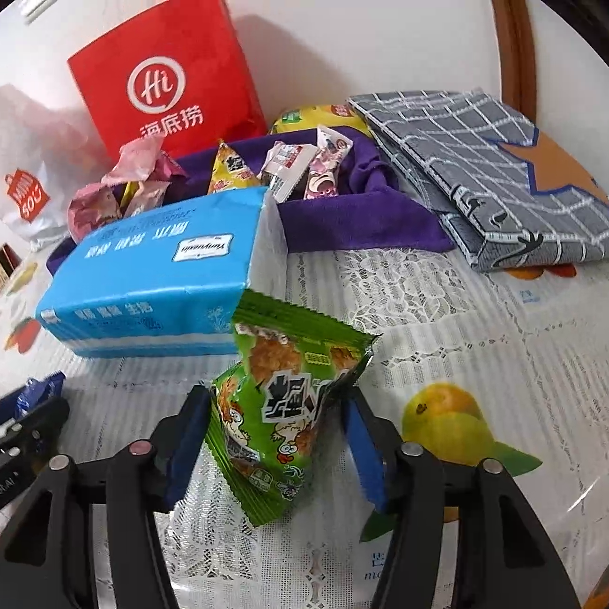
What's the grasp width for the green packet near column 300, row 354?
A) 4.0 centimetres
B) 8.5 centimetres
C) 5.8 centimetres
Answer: A
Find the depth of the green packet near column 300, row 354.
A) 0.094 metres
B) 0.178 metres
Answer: A
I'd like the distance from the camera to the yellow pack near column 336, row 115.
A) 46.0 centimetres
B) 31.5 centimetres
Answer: B
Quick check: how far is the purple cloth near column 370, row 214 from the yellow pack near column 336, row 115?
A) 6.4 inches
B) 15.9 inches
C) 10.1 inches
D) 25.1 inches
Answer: C
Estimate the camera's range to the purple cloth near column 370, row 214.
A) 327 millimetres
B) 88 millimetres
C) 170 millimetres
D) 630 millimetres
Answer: C
